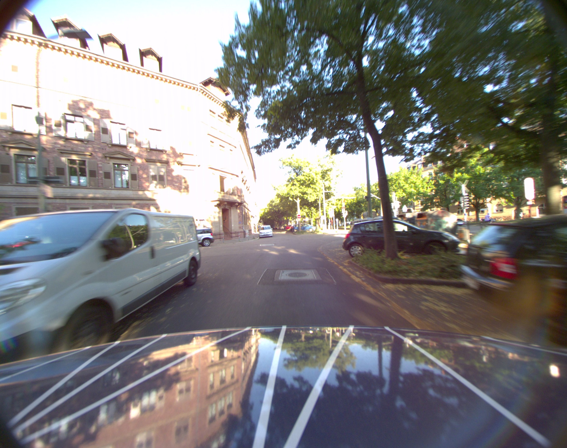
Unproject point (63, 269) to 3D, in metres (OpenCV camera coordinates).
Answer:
(-2.46, 0.48, 2.21)

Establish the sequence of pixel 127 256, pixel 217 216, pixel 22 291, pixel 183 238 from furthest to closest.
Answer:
pixel 217 216 → pixel 183 238 → pixel 127 256 → pixel 22 291

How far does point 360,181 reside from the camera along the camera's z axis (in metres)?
63.0

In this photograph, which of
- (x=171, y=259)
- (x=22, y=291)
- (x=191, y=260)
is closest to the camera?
(x=22, y=291)

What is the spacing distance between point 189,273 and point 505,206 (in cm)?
6635

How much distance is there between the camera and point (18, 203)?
14.8 m

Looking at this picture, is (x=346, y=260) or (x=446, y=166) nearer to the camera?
(x=346, y=260)

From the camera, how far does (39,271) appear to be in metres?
2.17

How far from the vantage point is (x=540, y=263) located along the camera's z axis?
2.31 m

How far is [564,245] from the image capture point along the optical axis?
230cm

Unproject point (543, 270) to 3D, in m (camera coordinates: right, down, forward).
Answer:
(2.97, 0.50, 2.28)

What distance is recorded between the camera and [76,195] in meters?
16.3

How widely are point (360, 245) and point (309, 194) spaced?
24.3 metres

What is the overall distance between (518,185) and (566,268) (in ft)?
149

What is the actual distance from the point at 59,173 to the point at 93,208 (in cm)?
338

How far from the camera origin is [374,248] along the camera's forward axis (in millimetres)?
7566

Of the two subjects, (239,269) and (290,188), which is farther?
(290,188)

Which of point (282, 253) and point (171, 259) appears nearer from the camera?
point (171, 259)

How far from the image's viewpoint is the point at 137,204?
18.5m

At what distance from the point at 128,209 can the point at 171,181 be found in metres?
4.54

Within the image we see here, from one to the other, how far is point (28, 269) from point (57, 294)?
1.54ft

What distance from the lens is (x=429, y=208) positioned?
2302 inches

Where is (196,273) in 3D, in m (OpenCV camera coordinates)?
(-2.55, 1.37, 5.75)
